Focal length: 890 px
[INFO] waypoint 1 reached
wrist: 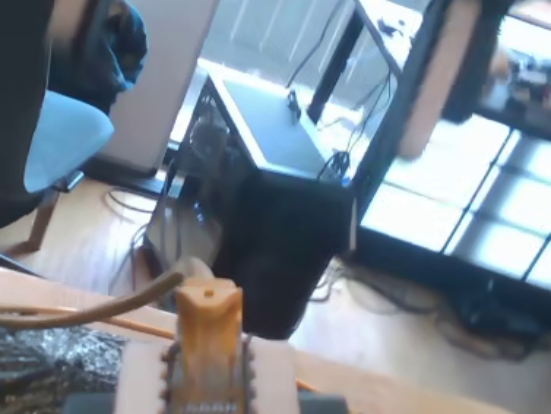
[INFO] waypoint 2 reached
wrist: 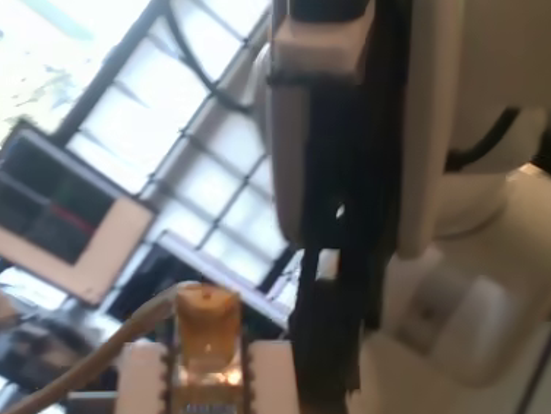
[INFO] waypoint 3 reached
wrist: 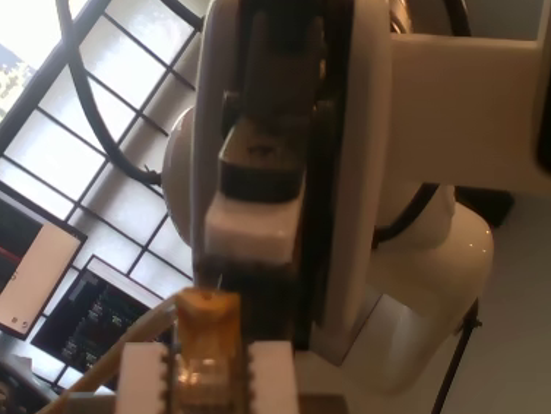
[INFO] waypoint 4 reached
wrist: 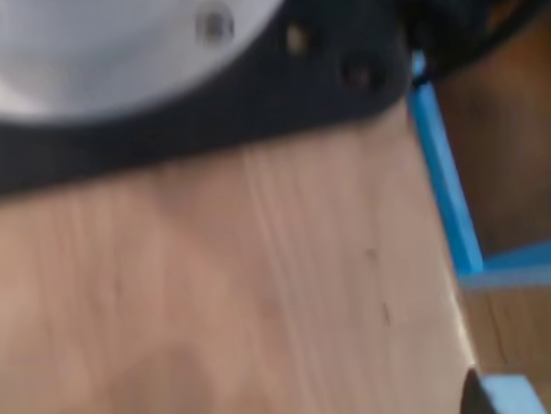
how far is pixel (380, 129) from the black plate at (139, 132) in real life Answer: roughly 0.06 meters
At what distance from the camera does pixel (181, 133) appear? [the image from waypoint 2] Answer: roughly 2.83 meters
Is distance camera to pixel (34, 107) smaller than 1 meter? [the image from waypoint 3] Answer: no
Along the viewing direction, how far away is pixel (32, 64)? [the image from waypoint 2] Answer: roughly 2.61 meters
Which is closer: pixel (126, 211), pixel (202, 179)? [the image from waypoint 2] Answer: pixel (126, 211)
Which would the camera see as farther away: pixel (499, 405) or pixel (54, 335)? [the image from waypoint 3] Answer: pixel (499, 405)
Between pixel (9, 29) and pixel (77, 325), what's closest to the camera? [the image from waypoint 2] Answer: pixel (77, 325)
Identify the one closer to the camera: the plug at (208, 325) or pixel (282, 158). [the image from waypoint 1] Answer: the plug at (208, 325)
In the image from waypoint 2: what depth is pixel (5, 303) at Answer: roughly 1.93 meters
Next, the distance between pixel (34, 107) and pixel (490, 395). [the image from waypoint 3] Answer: roughly 1.76 meters
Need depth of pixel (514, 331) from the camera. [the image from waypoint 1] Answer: roughly 2.68 meters
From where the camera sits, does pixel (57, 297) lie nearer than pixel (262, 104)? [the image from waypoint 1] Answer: yes
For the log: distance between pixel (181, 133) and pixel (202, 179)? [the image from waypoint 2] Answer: roughly 0.17 meters
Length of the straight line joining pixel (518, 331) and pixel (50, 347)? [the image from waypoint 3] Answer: roughly 1.69 meters
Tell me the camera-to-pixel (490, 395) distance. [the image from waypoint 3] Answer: roughly 3.07 meters
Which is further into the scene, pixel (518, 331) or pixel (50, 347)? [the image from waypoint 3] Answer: pixel (518, 331)
